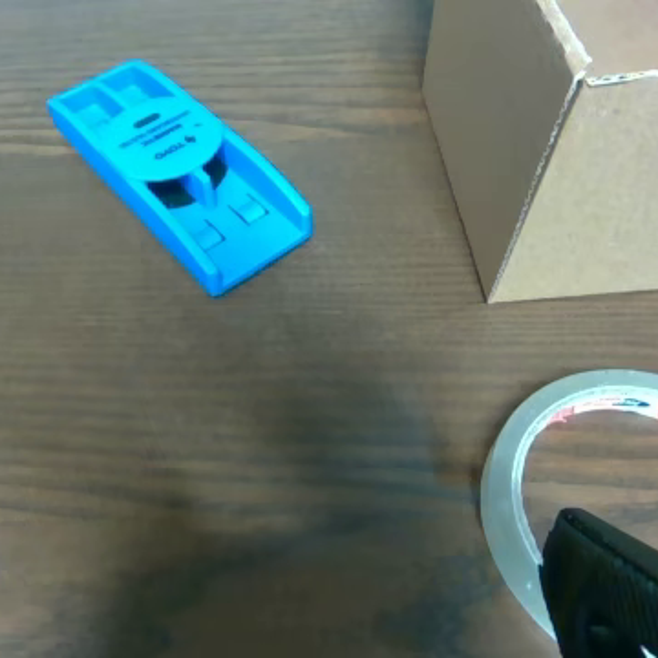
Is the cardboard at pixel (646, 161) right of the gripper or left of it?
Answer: Right.
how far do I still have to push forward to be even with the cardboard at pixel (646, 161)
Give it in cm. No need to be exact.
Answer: 10 cm.
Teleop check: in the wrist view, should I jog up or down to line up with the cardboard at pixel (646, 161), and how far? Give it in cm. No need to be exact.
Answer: Up by 4 cm.
